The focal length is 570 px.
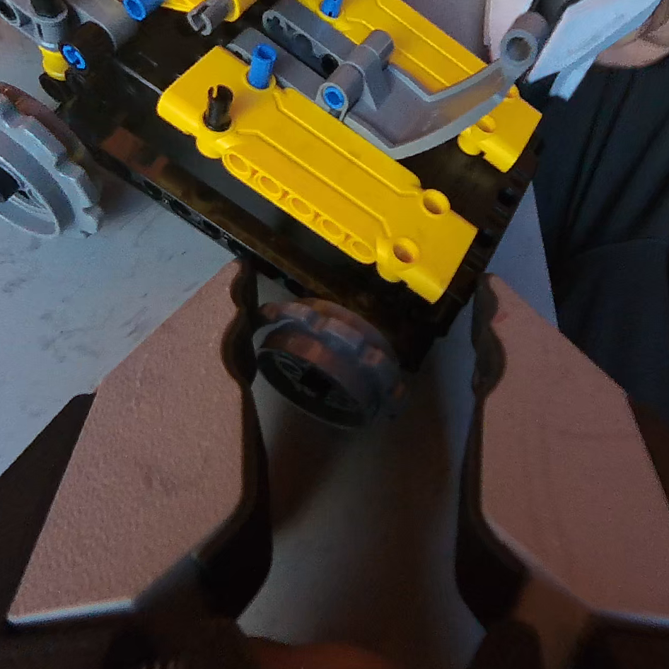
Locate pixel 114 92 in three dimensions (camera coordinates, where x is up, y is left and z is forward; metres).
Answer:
(0.054, 0.049, 0.130)

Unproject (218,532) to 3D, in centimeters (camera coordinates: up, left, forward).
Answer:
(-2.4, 1.4, 7.1)

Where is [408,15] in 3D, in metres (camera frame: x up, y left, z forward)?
(0.085, -0.020, 0.149)

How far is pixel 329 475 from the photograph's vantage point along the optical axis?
14.6cm

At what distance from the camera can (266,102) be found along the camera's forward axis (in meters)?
0.127

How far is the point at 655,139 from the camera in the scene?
324mm

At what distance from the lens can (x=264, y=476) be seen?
3.36 inches

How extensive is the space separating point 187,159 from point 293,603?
4.19 inches

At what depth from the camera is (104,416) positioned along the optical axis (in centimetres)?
9.0

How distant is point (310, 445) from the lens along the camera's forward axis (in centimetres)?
14.7

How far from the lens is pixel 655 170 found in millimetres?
322

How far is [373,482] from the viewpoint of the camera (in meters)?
0.148

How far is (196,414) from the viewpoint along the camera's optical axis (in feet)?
0.295
